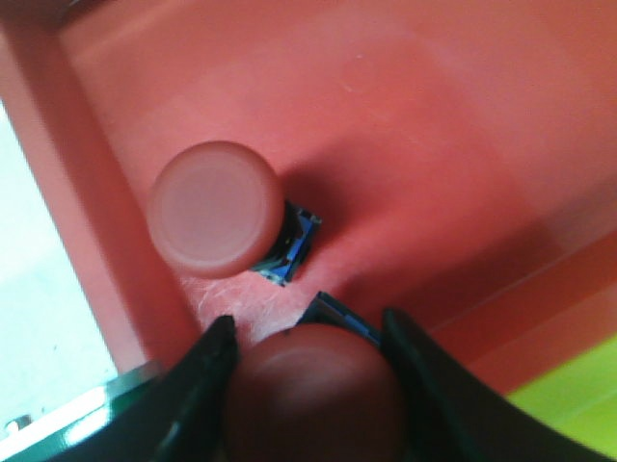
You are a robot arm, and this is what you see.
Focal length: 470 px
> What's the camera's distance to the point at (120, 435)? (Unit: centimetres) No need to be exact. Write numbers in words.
Seven centimetres.
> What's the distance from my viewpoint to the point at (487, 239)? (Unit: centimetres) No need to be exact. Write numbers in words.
Nineteen centimetres.
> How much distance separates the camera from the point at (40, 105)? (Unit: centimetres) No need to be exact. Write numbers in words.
Twenty centimetres.
